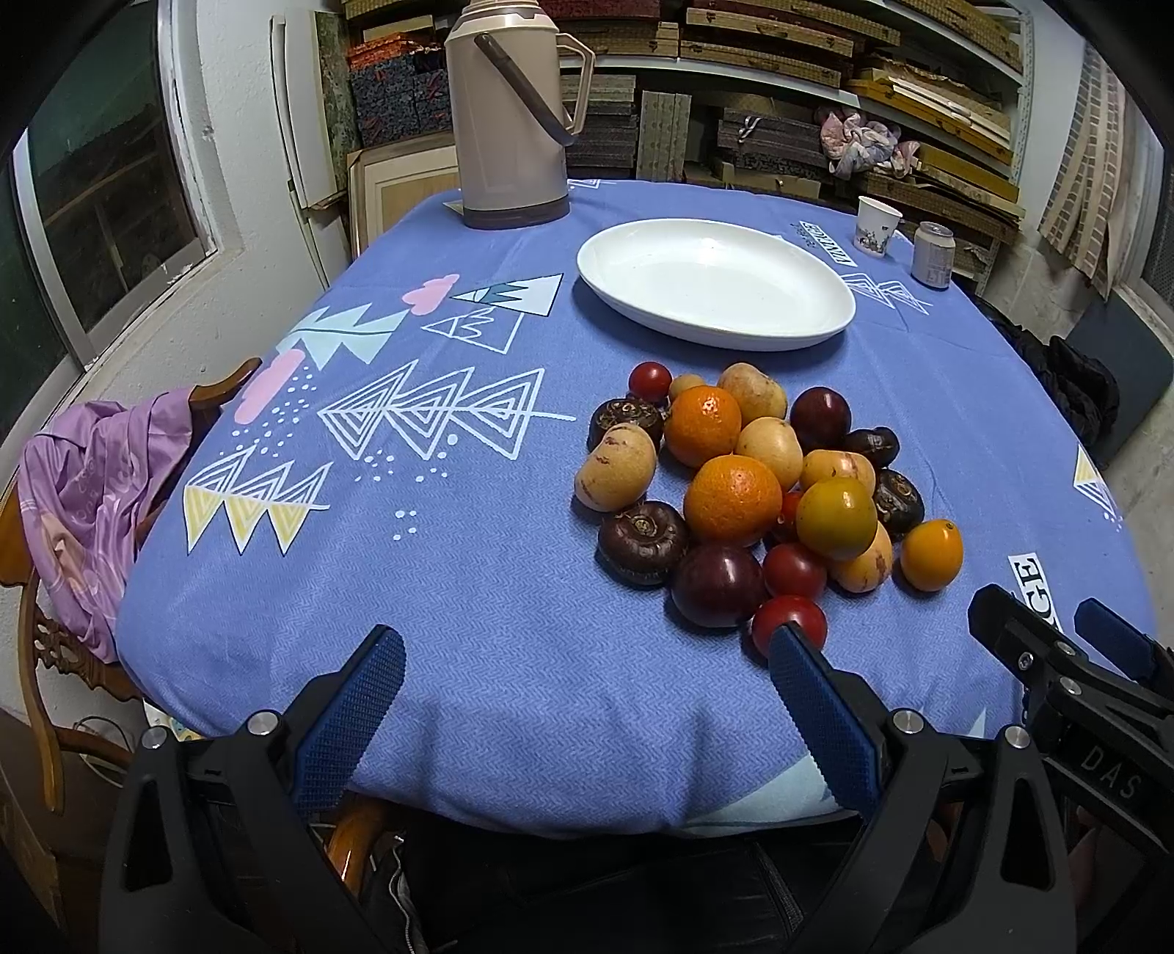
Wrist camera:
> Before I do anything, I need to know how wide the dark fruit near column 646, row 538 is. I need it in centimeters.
4.2 centimeters
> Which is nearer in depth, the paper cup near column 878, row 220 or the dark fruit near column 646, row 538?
The dark fruit
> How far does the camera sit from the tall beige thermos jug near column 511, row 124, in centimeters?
41.4 centimeters
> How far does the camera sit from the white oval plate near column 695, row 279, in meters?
0.395 meters
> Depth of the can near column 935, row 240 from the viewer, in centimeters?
40.7 centimeters
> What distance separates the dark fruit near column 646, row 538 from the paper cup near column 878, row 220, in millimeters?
639 millimeters
